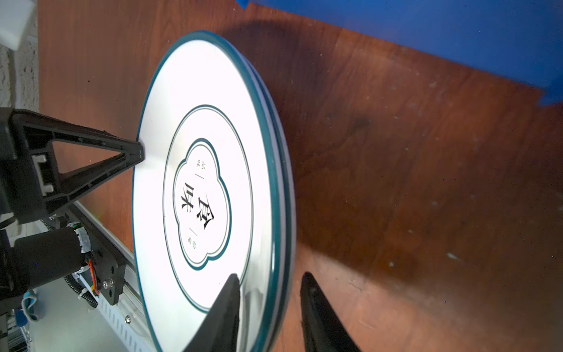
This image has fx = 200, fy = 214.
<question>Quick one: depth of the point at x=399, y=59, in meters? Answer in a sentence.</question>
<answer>Measured from the camera, the point at x=399, y=59 is 0.102 m away.</answer>
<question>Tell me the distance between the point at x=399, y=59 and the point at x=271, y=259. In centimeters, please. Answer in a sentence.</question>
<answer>Measured in 3D, the distance from the point at x=399, y=59 to the point at x=271, y=259 is 11.3 cm.</answer>
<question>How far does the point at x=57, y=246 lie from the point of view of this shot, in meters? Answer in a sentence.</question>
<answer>The point at x=57, y=246 lies at roughly 0.257 m from the camera.</answer>
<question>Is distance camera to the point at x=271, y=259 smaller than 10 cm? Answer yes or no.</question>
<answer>yes</answer>
